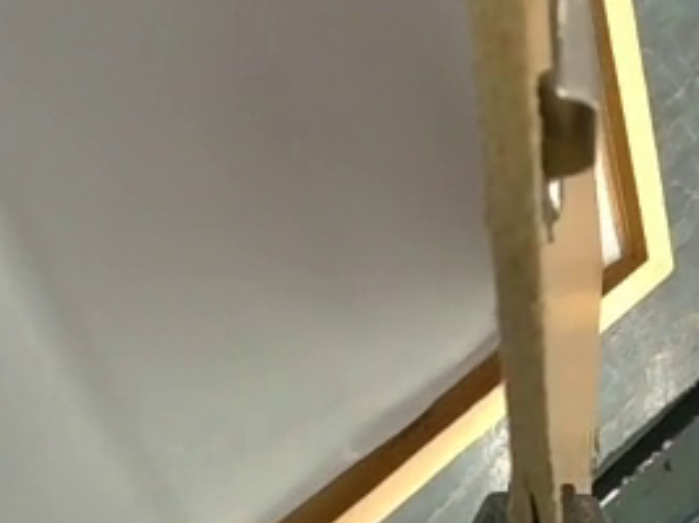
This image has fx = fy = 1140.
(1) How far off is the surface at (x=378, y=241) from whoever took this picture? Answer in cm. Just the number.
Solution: 40.5
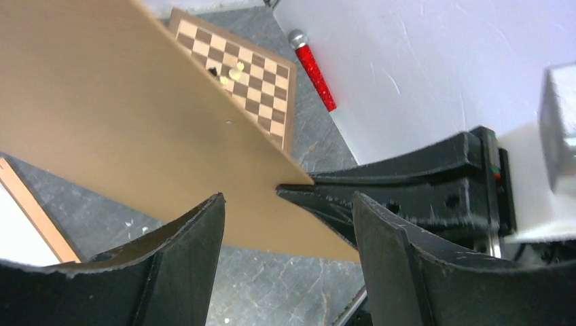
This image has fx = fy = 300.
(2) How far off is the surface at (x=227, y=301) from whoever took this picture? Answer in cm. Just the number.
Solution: 49.9
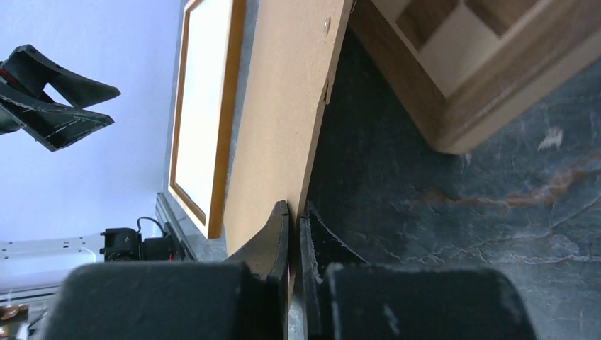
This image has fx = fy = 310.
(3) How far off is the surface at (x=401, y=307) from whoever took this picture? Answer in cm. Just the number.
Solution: 3.1
